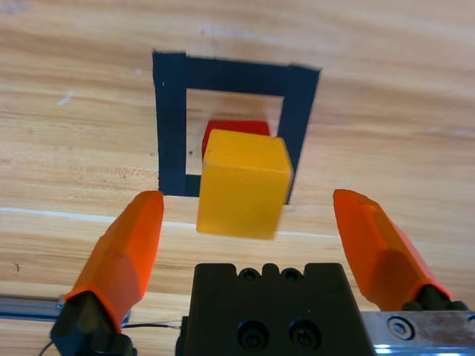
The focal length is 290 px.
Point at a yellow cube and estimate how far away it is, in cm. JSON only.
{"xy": [243, 182], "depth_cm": 12.6}
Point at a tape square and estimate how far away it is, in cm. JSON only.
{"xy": [170, 125], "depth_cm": 19.7}
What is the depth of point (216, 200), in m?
0.13
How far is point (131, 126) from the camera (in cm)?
19.8
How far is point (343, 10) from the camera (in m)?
0.16
